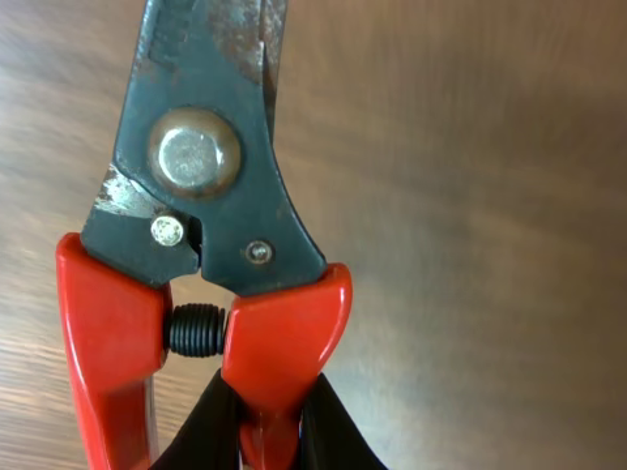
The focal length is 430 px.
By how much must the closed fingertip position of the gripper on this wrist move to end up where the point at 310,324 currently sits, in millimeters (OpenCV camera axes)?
(9, -18, -18)

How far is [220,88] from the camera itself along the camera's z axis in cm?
6.3

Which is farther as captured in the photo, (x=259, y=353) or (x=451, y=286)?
(x=451, y=286)

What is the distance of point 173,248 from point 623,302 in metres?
0.233

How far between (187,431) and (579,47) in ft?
0.680

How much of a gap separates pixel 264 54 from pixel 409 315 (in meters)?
0.164

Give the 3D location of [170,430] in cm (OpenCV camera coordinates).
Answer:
(-6.9, 9.5, 19.9)

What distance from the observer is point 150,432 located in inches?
3.64

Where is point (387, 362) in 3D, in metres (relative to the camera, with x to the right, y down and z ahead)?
(0.035, 0.061, 0.209)

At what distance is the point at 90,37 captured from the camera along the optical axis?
150 millimetres

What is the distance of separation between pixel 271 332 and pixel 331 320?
0.011 meters

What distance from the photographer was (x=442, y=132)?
0.603 ft

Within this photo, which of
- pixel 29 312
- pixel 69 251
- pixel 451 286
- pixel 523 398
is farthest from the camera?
pixel 523 398

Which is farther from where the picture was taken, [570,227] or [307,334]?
[570,227]

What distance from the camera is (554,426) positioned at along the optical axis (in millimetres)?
237

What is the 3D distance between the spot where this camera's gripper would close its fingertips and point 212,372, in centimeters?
11.1

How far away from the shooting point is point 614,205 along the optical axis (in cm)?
20.8

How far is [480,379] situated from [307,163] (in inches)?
5.52

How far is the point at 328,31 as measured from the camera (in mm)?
165

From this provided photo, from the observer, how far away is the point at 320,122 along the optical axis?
174mm

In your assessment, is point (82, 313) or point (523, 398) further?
point (523, 398)

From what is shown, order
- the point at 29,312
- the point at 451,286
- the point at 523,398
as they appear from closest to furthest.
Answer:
the point at 29,312 < the point at 451,286 < the point at 523,398

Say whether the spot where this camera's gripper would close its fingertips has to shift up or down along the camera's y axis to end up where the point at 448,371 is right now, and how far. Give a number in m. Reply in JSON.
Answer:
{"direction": "down", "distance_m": 0.033}

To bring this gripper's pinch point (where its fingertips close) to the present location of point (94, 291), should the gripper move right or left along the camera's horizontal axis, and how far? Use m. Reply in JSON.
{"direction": "left", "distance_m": 0.029}

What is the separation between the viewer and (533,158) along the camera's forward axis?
194 millimetres

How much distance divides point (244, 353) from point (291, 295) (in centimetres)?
1.4

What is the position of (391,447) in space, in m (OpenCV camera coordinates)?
(0.039, 0.109, 0.223)
